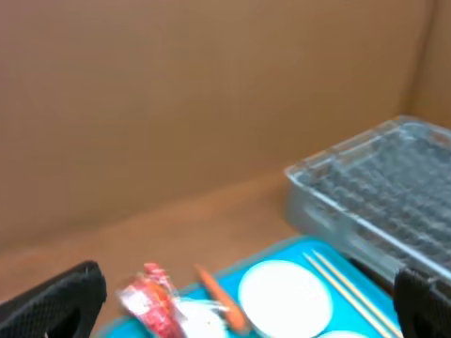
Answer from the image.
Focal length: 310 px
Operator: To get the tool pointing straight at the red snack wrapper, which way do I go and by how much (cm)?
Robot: left: 14.7, then down: 28.6
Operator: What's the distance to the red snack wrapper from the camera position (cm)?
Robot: 44.0
